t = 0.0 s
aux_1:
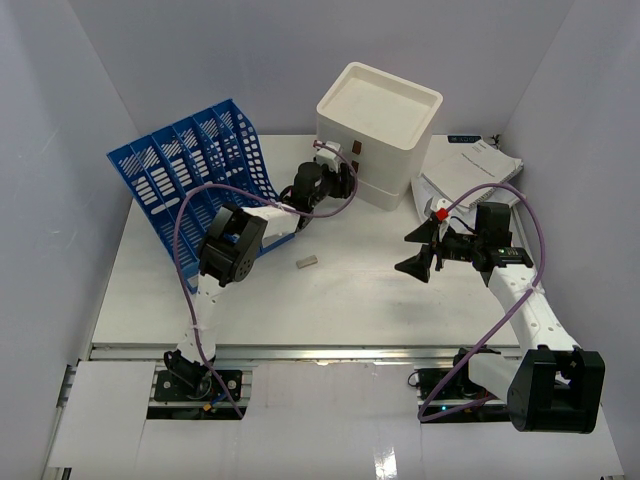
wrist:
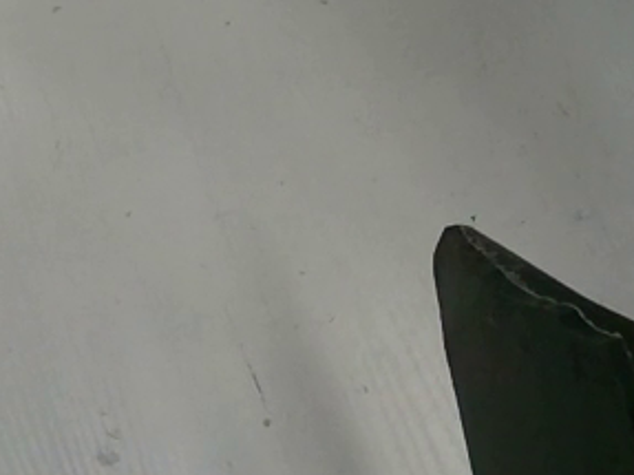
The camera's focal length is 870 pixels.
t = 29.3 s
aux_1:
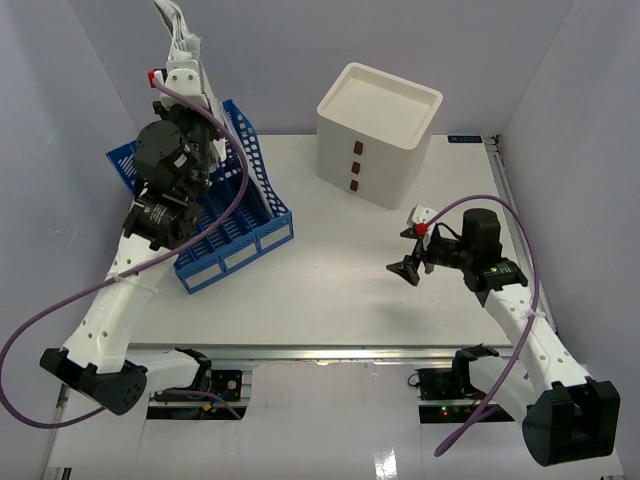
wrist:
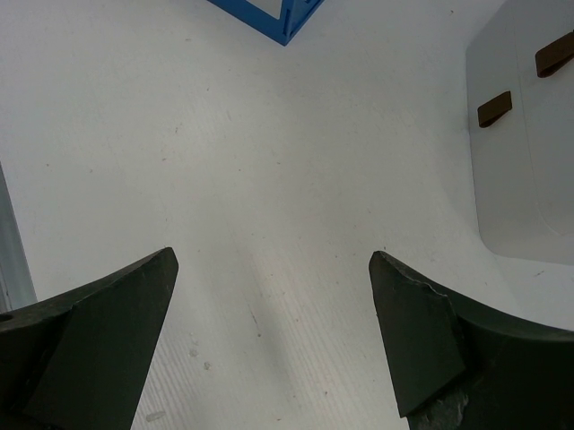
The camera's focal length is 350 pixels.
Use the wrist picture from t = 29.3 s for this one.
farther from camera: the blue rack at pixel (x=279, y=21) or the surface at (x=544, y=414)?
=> blue rack at pixel (x=279, y=21)
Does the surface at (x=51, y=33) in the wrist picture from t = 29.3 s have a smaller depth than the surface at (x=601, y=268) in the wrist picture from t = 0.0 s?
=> No.
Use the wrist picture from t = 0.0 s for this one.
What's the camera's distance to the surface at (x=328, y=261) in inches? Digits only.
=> 12.3
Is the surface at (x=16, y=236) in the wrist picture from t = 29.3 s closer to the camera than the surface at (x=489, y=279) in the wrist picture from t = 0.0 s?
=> No.
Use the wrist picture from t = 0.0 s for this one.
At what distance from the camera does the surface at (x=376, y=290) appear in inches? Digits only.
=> 12.2
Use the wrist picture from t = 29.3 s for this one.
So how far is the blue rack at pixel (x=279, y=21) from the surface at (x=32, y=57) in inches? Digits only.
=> 9.9
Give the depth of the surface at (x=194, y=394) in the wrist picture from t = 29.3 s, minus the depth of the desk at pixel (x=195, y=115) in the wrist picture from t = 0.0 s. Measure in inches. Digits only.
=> -2.0
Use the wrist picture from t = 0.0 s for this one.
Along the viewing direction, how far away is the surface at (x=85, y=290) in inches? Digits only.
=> 12.2
